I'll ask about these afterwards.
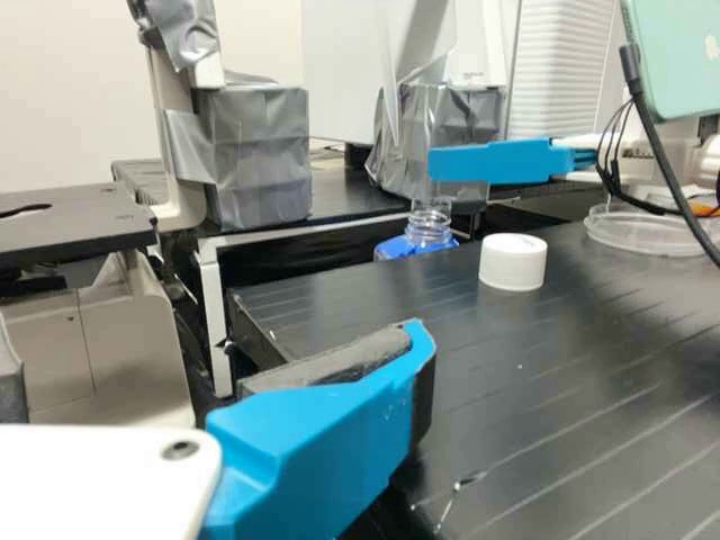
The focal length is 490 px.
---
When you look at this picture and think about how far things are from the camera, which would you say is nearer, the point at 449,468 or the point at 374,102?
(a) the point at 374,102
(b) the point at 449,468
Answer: b
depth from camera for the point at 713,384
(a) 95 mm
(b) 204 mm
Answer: b
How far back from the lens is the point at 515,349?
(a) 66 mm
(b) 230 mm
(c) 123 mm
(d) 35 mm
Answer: b
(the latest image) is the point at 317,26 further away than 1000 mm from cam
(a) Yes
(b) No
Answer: b
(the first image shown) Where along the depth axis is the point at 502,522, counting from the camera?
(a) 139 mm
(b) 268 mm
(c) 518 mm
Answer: a
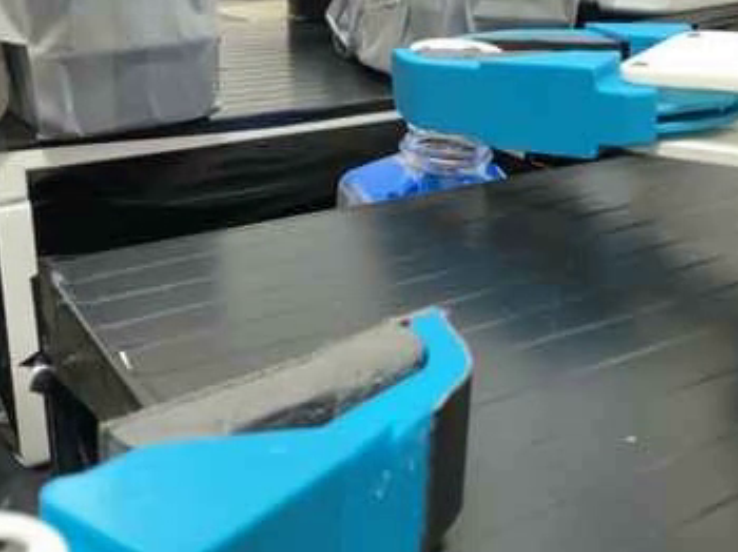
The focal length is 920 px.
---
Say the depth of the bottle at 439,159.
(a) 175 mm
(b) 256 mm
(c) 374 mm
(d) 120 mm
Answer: c
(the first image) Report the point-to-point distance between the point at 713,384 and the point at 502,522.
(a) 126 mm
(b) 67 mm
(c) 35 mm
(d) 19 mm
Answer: a
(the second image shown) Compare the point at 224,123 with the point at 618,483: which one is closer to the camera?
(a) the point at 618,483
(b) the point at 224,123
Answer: a
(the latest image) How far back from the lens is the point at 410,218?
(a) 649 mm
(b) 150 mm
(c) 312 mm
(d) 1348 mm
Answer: c
